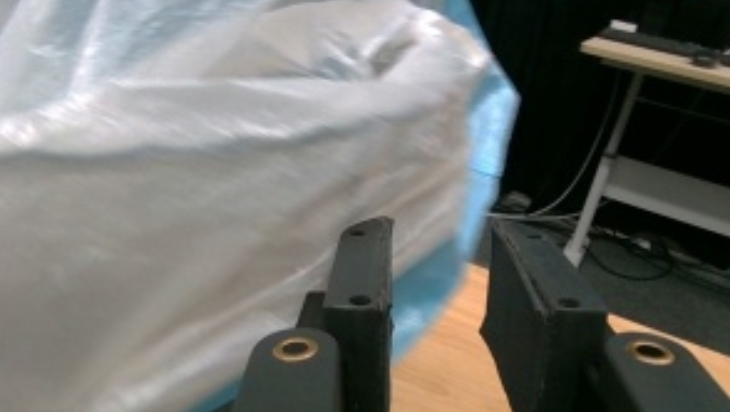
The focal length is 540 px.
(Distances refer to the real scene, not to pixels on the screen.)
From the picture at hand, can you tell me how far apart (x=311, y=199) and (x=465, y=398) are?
29.4cm

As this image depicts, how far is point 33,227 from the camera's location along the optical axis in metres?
0.110

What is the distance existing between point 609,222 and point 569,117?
0.422 meters

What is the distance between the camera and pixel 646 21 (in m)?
1.564

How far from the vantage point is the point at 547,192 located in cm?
203.0

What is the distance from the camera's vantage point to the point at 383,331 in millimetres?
74

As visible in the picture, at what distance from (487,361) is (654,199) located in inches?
58.70

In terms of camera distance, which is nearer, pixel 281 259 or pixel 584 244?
pixel 281 259

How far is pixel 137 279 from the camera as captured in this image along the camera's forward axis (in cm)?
12.0

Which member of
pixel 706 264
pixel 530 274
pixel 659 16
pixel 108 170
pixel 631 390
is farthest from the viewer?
pixel 706 264

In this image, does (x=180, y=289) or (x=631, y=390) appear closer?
(x=631, y=390)

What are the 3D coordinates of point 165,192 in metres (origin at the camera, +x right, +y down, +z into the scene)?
(-0.043, -0.003, 0.119)

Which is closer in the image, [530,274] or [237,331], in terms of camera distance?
[530,274]

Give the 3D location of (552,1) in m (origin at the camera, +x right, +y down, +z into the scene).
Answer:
(0.646, -0.704, 1.847)

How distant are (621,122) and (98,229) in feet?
5.644

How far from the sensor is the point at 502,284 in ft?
0.304

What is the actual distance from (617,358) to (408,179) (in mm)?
78

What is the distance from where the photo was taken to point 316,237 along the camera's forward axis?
13.1 cm

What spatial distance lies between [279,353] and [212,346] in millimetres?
65

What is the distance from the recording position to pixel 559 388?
7.4 centimetres

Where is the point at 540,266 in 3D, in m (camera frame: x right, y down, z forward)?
(0.028, 0.010, 0.084)

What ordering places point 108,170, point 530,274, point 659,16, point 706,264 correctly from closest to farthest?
point 530,274 < point 108,170 < point 659,16 < point 706,264

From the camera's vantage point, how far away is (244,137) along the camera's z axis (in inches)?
4.83
